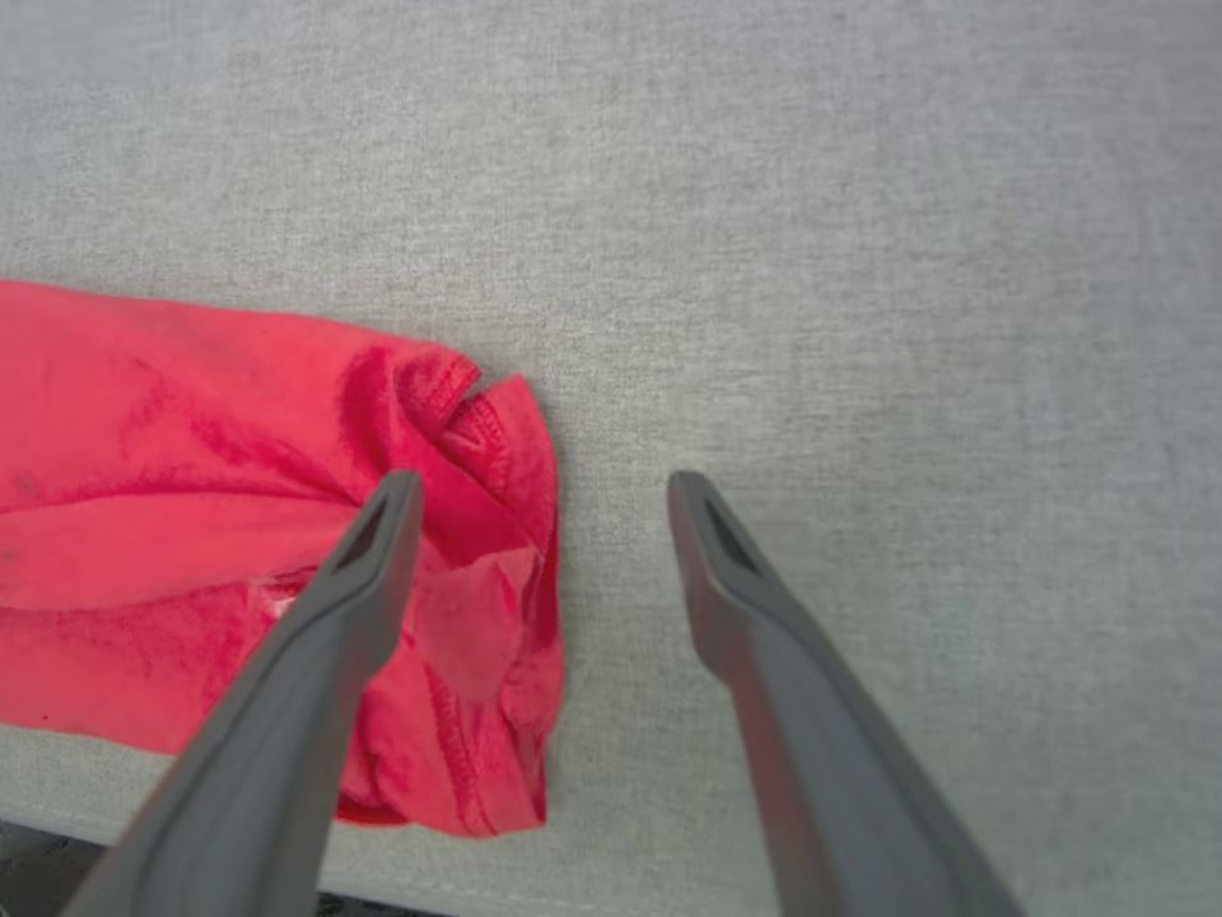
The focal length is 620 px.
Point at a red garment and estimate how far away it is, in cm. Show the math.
Location: (57, 473)
Edges: (113, 740), (168, 302)
Apparent size = √((168 − 113)² + (740 − 302)²) = 441 px
True size ≈ 12.4 cm
Depth = focal length × true size / apparent size = 620 × 12.4 / 441 = 17.4 cm
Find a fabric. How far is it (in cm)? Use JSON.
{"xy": [894, 259], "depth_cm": 14.7}
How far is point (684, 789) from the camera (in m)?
0.146
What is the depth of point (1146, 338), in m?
0.135
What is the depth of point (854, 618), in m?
0.142
